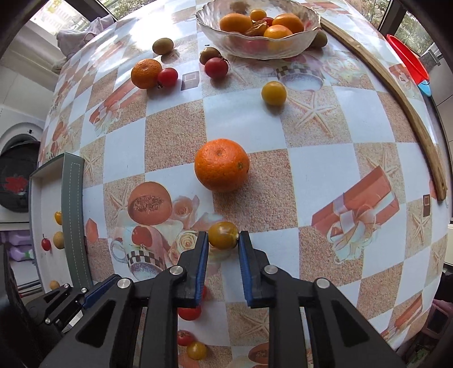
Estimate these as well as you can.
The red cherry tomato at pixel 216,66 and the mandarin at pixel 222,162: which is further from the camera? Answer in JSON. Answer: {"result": "red cherry tomato"}
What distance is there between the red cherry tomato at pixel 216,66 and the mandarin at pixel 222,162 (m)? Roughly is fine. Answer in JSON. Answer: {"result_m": 0.10}
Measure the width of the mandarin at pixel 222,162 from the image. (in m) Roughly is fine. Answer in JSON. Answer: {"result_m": 0.04}
